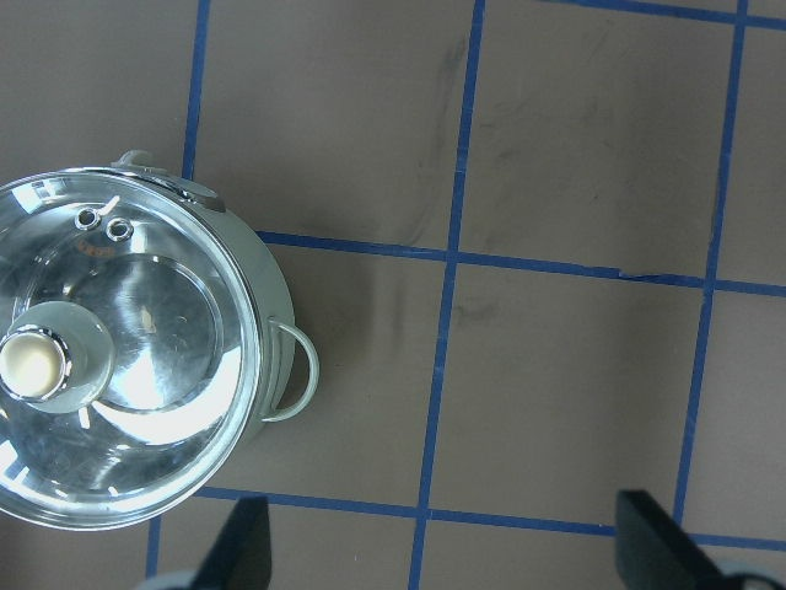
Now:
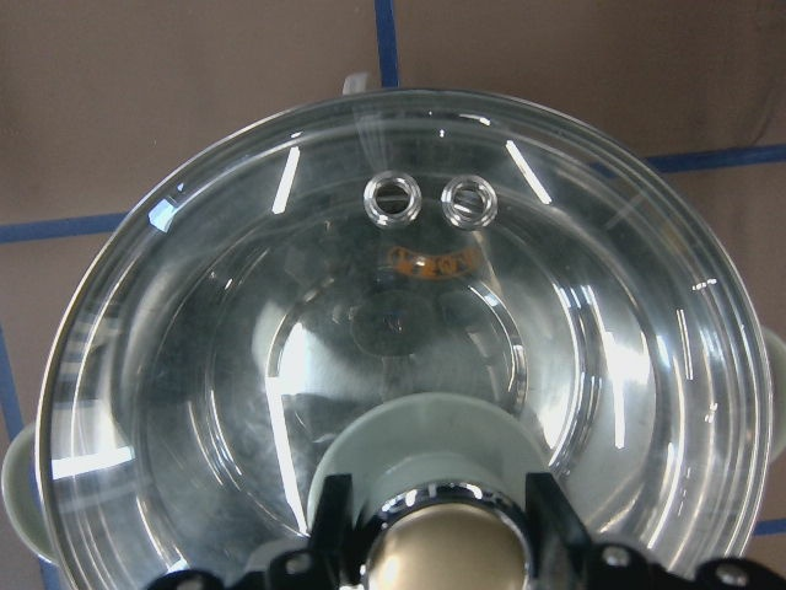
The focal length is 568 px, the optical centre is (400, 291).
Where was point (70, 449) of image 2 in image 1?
out of view
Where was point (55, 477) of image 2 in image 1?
out of view
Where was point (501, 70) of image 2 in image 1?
[257, 170]
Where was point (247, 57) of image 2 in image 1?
[106, 133]
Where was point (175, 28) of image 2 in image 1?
[67, 109]
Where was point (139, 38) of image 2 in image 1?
[45, 110]
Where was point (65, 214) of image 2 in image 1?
out of view
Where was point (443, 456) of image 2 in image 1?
[59, 334]
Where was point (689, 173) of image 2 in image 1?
[367, 255]
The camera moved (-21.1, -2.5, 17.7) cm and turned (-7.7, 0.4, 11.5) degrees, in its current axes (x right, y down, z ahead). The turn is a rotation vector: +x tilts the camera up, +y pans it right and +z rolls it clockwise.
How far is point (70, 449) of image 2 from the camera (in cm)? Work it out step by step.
Same point in image 1: out of view, so can't triangulate
Depth by eye ≈ 18.7 cm
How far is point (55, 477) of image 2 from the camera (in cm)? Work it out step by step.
Same point in image 1: out of view, so can't triangulate
Depth by eye ≈ 18.4 cm
